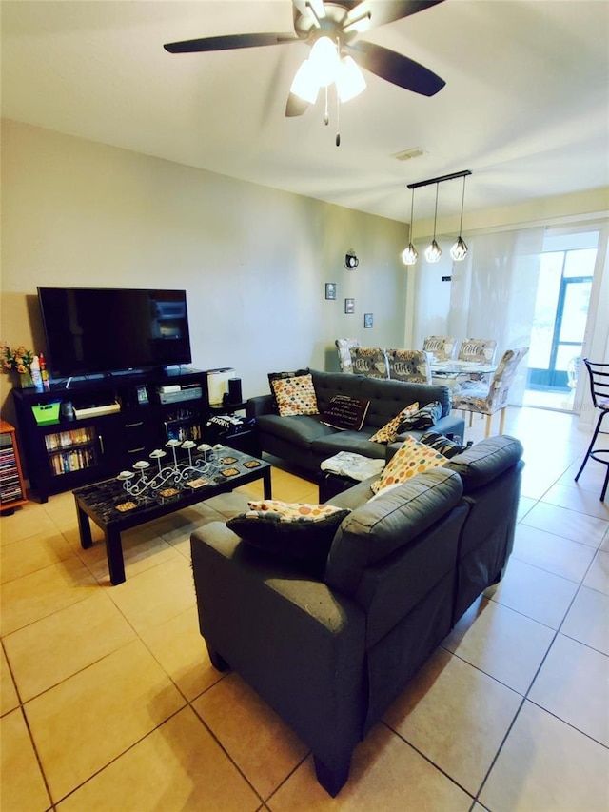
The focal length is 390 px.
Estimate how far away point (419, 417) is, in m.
2.865
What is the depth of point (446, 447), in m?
2.184
